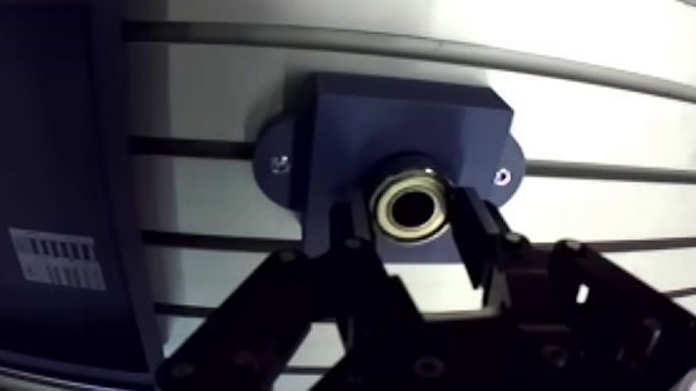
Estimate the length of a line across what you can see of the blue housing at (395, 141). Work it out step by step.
True span ≈ 10.4 cm
Edge pixels: (256, 180), (511, 110)
Span in the image = √((511 − 256)² + (180 − 110)²) = 264 px
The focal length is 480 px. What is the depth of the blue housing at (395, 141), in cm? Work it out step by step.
Distance from the camera = focal length × true span ÷ span in the image = 480 × 10.4 ÷ 264 = 18.9 cm
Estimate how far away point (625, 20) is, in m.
0.18
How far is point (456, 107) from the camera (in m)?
0.17
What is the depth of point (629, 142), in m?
0.21
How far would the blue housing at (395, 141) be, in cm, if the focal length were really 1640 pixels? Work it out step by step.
Distance from the camera = focal length × true span ÷ span in the image = 1640 × 10.4 ÷ 264 = 64.6 cm
